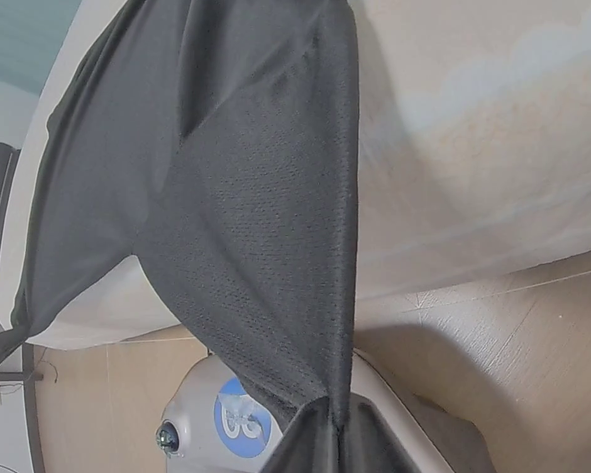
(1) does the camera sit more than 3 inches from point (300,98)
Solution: Yes
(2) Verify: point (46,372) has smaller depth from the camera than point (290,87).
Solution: No
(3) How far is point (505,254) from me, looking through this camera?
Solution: 7.8 inches
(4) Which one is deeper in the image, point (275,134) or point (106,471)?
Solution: Point (106,471)
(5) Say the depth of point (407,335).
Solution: 19.3 inches
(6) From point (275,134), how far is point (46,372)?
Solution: 96.6 inches
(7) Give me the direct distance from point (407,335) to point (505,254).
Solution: 13.0 inches
